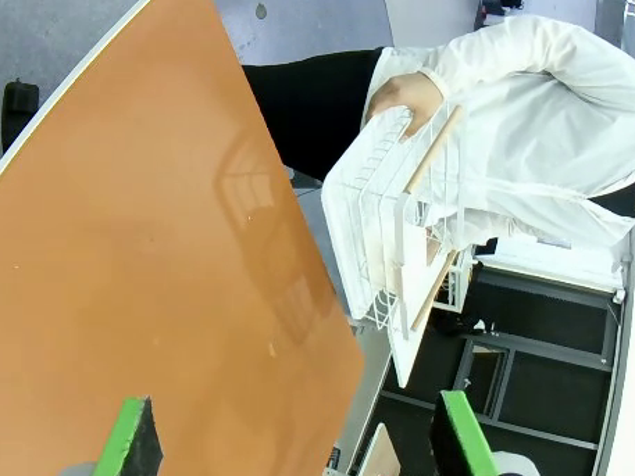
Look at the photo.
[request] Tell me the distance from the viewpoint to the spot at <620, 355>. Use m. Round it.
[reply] 3.32 meters from the camera.
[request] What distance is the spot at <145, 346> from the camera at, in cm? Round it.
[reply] It's roughly 52 centimeters from the lens.
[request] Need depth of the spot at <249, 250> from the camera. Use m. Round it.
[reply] Approximately 0.70 meters.
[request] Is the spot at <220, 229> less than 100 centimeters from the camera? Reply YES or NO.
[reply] YES
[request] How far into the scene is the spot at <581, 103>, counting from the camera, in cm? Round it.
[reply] The camera is 76 centimeters from the spot at <581, 103>.
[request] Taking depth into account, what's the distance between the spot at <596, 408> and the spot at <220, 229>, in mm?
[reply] Looks like 3627 millimeters.
